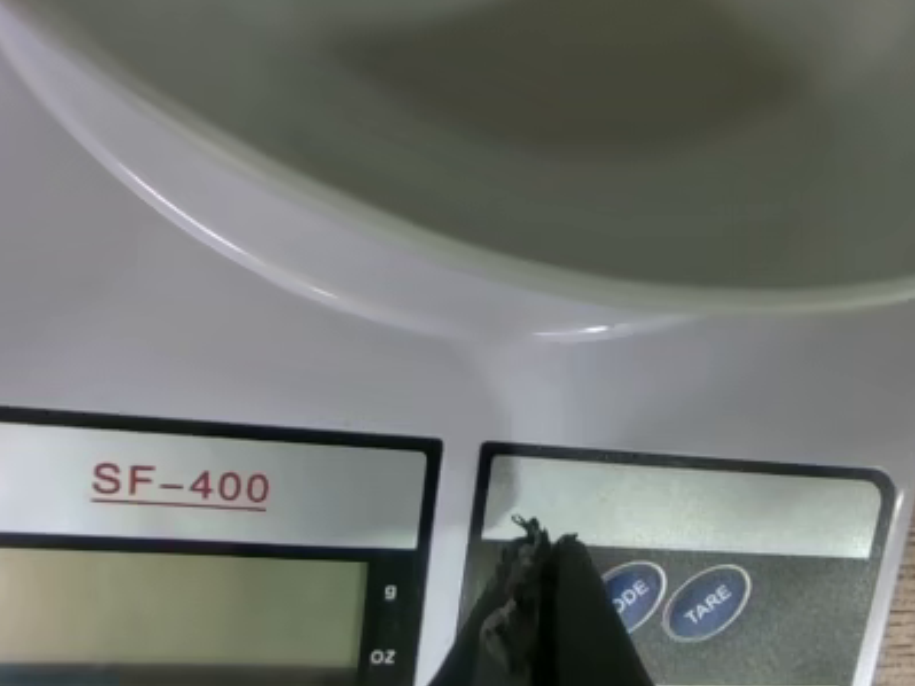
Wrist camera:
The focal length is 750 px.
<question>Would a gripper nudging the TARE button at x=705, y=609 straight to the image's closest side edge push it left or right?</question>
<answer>Right</answer>
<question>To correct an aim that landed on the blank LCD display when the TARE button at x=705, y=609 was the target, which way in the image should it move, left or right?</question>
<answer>Right</answer>
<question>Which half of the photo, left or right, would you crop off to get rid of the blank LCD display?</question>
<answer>Left</answer>
